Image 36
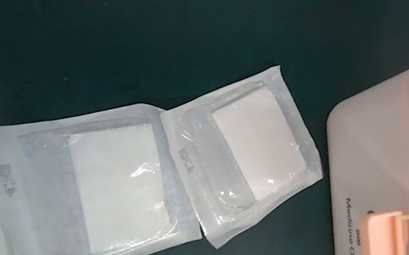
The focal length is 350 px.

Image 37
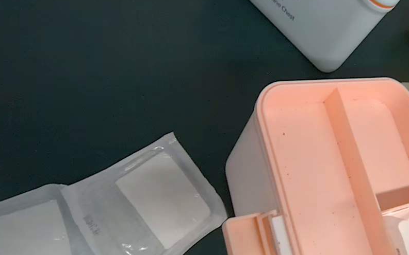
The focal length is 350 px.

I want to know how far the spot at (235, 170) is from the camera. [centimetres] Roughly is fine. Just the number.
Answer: 33
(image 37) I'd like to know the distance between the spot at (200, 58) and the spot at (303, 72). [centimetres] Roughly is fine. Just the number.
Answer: 13
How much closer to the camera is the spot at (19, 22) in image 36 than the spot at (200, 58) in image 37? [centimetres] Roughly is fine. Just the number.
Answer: 15
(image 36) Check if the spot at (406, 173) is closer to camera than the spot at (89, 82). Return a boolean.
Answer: true
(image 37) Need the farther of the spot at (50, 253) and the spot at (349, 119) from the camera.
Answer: spot at (50, 253)
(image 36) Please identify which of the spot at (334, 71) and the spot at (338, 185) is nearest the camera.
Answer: spot at (338, 185)
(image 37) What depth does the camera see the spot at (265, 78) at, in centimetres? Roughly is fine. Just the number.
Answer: 42
